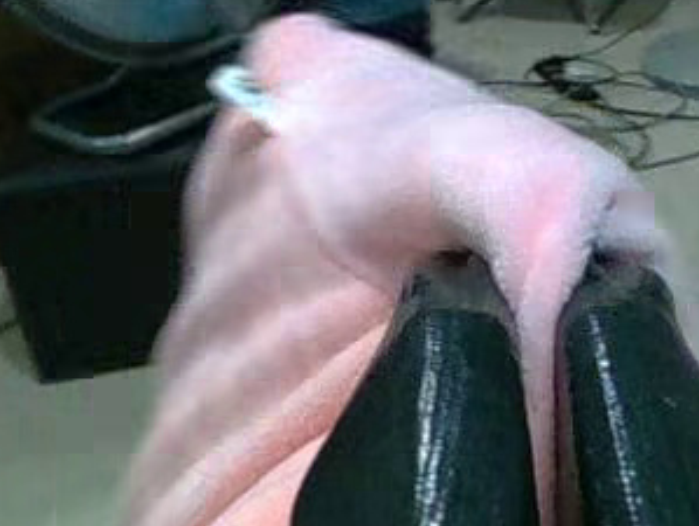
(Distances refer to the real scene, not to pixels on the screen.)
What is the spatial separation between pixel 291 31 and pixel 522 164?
0.417 feet

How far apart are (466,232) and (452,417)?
0.091 ft

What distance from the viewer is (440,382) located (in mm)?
68

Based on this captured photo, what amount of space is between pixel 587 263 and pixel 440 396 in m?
0.022

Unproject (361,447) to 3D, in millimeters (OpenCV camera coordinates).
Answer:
(1, 13, 67)

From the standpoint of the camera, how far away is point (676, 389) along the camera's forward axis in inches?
2.66

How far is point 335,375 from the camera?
12.2 centimetres

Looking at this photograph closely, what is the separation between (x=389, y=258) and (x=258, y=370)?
0.108 ft

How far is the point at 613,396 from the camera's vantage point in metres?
0.068

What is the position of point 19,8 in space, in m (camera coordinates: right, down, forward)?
(-0.362, -0.282, 1.070)

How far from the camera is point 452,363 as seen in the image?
69 mm

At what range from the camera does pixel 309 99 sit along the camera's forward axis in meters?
0.160

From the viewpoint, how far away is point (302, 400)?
0.124 m

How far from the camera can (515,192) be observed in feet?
0.285

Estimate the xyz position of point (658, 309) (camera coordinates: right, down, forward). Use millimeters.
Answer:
(24, 4, 74)

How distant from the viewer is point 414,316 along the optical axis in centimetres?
7.4
